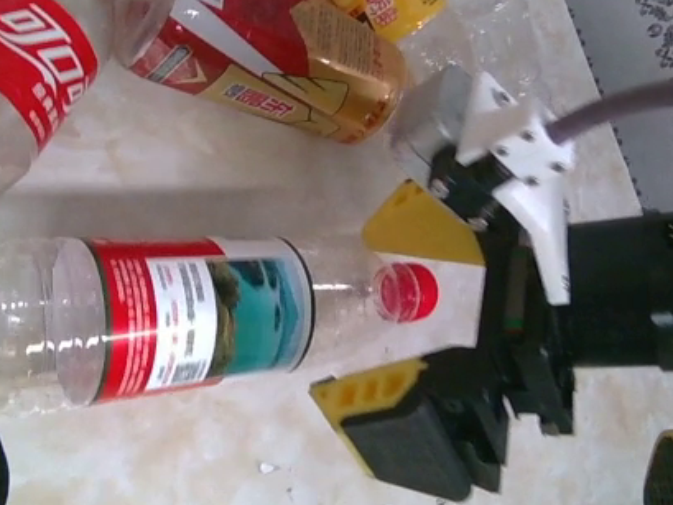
### Give me the depth of the spot at (x=501, y=300).
A) 32.5 cm
B) 23.0 cm
C) 46.1 cm
B) 23.0 cm

### Need depth of the spot at (x=229, y=236) from the camera.
A) 17.2 cm
B) 8.8 cm
C) 4.6 cm
D) 33.3 cm
D) 33.3 cm

### Estimate the camera's range to the spot at (x=13, y=107).
A) 12.0 cm
B) 21.9 cm
C) 72.5 cm
D) 39.9 cm
B) 21.9 cm

### depth check: the spot at (x=543, y=25) beyond the spot at (x=218, y=285)?
A) Yes
B) No
A) Yes

### 200 cm — is the spot at (x=655, y=150) closer than that to the camera?
A) Yes
B) No
A) Yes

### Is distance camera to the spot at (x=88, y=361) smaller than 60 cm?
A) No
B) Yes
B) Yes

### Can you measure the spot at (x=218, y=285) to the spot at (x=543, y=25)?
A) 49.0 cm
B) 199.4 cm
C) 98.9 cm
A) 49.0 cm

